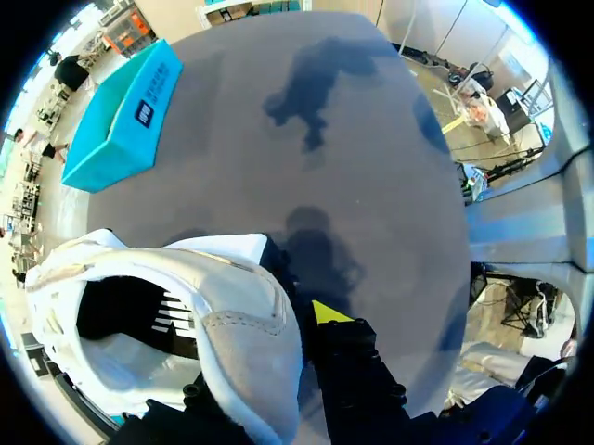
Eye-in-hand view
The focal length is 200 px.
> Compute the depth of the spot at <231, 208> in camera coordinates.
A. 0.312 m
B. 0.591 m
A.
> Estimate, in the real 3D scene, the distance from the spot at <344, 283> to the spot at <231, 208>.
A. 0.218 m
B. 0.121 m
A.
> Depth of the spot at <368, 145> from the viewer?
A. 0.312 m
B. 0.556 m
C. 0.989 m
A.
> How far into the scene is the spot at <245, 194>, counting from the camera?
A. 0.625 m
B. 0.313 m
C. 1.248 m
B.
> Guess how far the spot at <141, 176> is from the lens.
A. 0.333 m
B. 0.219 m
A.
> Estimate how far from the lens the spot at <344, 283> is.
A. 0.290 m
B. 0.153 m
A.
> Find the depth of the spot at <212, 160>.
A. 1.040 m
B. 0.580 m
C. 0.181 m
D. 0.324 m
D.
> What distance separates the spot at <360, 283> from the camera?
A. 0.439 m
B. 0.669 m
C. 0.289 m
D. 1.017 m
C.
